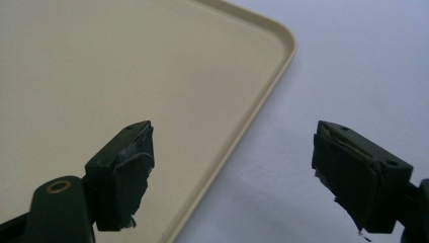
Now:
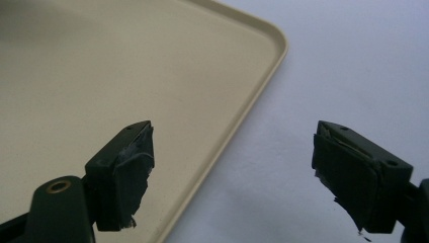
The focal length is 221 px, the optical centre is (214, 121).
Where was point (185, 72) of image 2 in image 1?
[191, 73]
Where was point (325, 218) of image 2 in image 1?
[335, 225]
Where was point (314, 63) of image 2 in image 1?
[323, 63]
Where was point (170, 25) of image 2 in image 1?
[176, 25]
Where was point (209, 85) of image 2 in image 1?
[216, 86]
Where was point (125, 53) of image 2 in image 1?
[131, 53]
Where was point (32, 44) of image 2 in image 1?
[39, 45]
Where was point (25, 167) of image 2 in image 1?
[31, 170]
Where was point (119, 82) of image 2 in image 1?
[125, 83]
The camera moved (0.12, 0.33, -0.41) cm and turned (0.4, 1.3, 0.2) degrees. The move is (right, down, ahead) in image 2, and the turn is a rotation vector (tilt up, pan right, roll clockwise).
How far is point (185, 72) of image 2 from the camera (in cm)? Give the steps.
Same point in image 1: (191, 73)
Lens distortion: small
Corrected for the turn = (191, 73) rotated by (-0.4, -1.3, -0.2) degrees = (186, 75)
Disparity in y = 75 - 72 = 3 px, too small to triangulate
Depth ≈ 20.2 cm
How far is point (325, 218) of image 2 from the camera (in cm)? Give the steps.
Same point in image 1: (335, 225)
Lens distortion: small
Corrected for the turn = (335, 225) rotated by (-0.4, -1.3, -0.2) degrees = (329, 225)
Disparity in y = 225 - 218 = 7 px, too small to triangulate
Depth ≈ 14.9 cm
